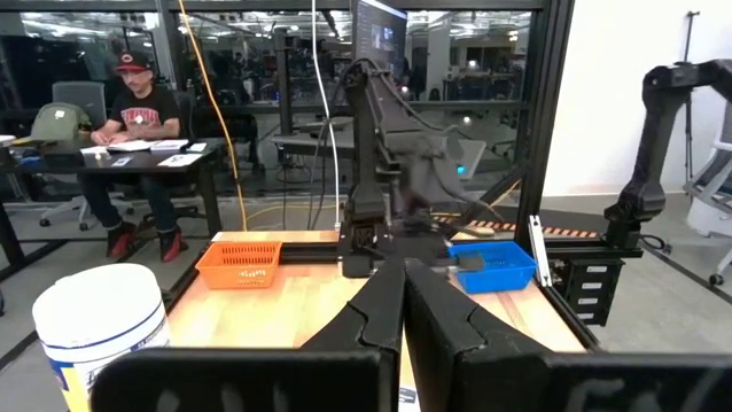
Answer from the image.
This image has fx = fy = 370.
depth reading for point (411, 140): 52.0 centimeters
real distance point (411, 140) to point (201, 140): 215.2 centimeters
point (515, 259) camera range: 76.0 centimeters
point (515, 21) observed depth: 318.9 centimeters
